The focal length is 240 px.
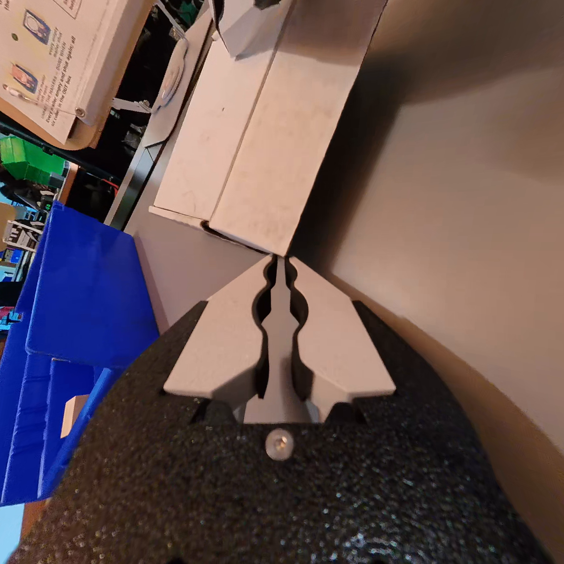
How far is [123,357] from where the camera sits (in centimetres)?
21.0

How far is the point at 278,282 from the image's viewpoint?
0.164 m

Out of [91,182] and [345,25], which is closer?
[345,25]

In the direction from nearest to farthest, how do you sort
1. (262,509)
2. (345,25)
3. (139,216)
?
(262,509) → (345,25) → (139,216)

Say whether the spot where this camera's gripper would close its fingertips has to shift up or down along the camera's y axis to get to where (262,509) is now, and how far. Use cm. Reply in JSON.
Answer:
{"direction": "down", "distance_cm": 5.4}

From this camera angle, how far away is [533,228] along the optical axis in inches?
3.44

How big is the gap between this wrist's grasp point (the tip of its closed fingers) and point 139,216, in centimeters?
36.7

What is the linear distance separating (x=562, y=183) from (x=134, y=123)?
72.57 inches

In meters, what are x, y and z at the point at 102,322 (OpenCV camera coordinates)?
(-0.169, 0.038, 0.222)

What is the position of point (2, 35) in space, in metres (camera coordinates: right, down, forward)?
(-0.341, -0.300, 0.288)

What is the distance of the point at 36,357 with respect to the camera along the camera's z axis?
345 mm

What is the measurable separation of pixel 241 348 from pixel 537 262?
0.109 meters

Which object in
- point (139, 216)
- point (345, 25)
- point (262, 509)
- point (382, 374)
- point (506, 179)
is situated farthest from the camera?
point (139, 216)

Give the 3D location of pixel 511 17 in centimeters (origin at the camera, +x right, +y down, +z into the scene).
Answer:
(10.3, -11.9, 10.6)

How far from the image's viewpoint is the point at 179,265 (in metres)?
0.268

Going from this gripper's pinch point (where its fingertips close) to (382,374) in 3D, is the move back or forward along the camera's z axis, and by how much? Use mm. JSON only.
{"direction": "back", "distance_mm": 84}

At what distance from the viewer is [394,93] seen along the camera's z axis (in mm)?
137

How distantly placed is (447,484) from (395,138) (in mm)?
149

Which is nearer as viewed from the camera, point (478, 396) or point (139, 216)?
point (478, 396)

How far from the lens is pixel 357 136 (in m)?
0.148

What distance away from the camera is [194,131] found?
0.587 ft

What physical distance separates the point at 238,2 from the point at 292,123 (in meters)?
0.059

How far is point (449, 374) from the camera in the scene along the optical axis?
94 mm

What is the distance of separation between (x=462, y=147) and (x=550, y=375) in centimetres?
9.8

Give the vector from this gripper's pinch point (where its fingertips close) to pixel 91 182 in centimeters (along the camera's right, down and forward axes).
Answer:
(-128.5, -65.5, 144.1)

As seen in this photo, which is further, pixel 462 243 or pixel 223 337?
pixel 462 243

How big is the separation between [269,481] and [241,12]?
0.613ft
